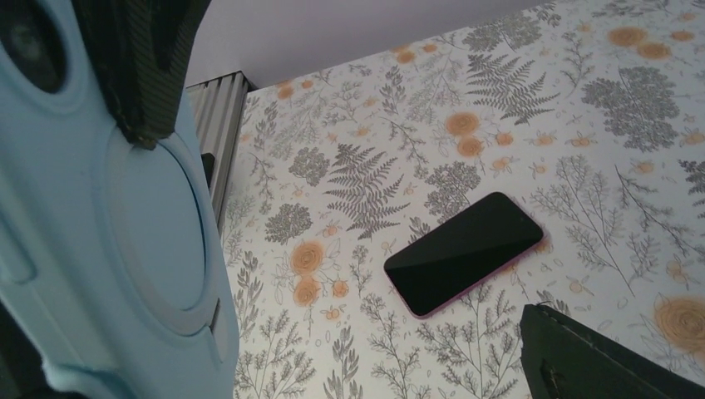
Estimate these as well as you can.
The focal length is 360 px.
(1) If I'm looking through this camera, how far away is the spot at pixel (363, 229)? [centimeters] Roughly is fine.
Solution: Roughly 40 centimeters from the viewpoint.
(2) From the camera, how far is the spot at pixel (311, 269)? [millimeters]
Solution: 395 millimeters or so.
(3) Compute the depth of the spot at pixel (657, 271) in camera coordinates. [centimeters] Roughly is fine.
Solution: The spot at pixel (657, 271) sits about 30 centimeters away.
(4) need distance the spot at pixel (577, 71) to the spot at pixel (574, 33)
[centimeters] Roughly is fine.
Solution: Around 8 centimeters, point to point.
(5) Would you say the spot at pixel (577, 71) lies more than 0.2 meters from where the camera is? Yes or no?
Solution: Yes.
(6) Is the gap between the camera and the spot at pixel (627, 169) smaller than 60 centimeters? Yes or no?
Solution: Yes.
